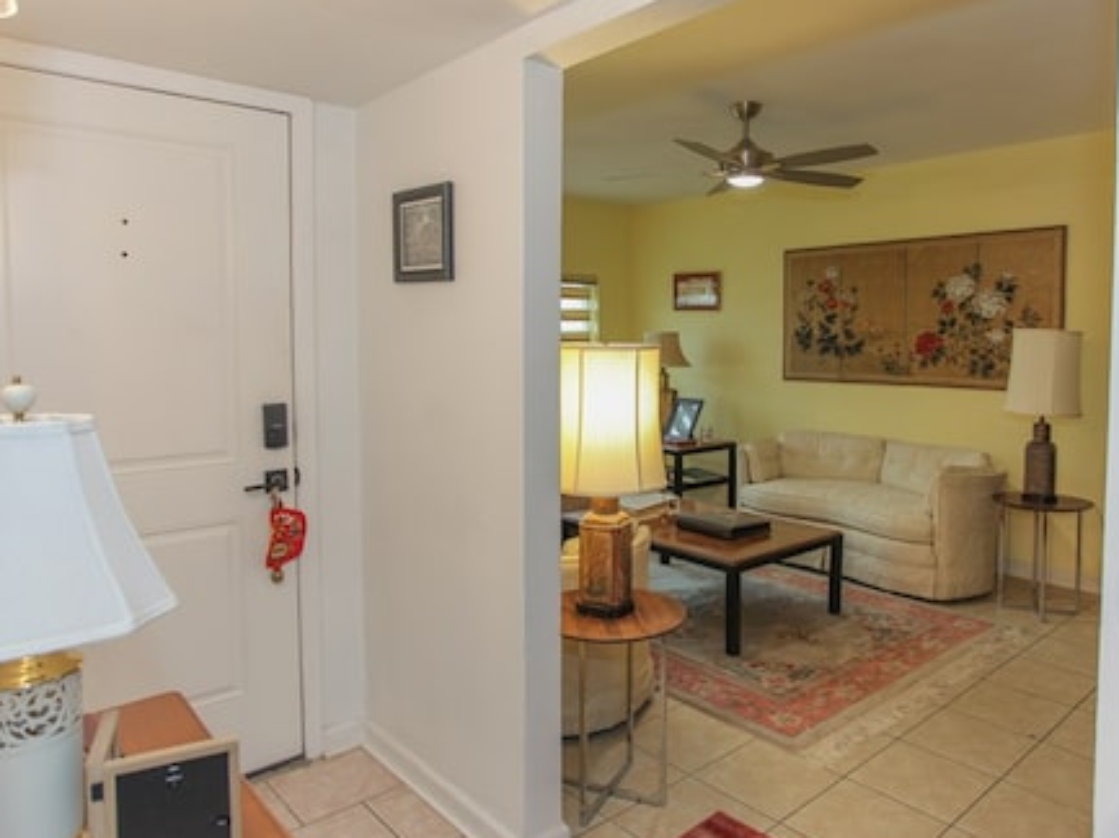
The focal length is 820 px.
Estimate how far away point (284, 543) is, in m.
2.627
